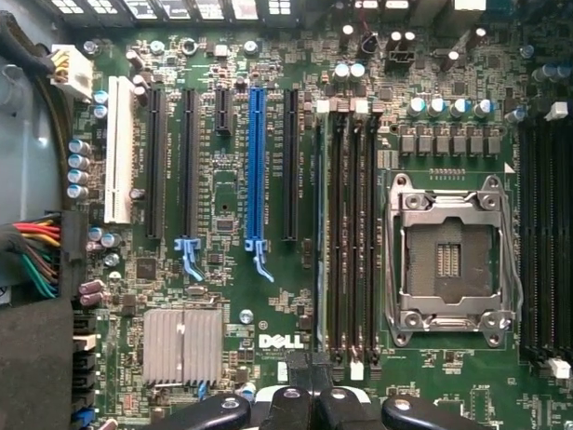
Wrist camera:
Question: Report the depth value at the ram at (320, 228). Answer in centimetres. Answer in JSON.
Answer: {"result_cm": 21.2}

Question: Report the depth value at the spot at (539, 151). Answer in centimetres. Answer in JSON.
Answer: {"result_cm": 22.1}

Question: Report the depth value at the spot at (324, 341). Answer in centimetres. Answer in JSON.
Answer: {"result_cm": 21.3}

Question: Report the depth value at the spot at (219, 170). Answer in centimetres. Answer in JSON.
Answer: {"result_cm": 22.8}

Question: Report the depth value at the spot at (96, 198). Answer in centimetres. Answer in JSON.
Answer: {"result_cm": 22.8}

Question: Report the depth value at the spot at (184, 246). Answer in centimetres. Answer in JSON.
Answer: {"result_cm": 21.0}

